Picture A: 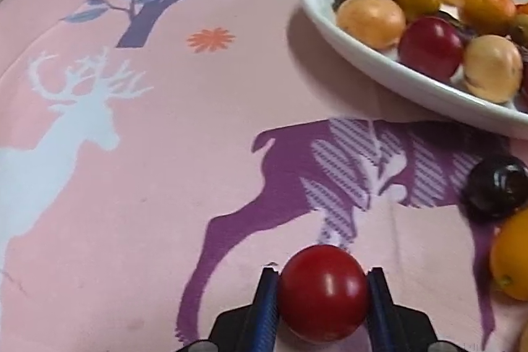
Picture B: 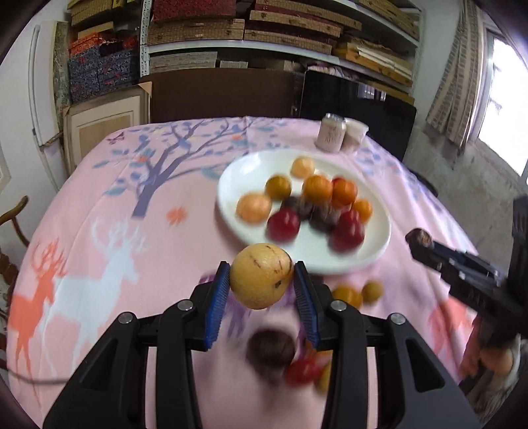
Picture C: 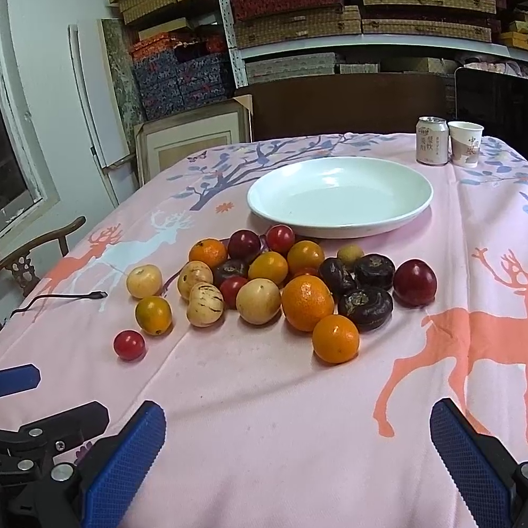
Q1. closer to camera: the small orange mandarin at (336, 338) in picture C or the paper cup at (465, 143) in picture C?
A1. The small orange mandarin

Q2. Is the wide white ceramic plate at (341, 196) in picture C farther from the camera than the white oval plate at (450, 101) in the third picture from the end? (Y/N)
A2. Y

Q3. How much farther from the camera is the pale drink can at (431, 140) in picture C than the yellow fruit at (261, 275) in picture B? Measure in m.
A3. 0.416 metres

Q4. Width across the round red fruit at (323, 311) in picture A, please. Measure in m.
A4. 0.027 metres

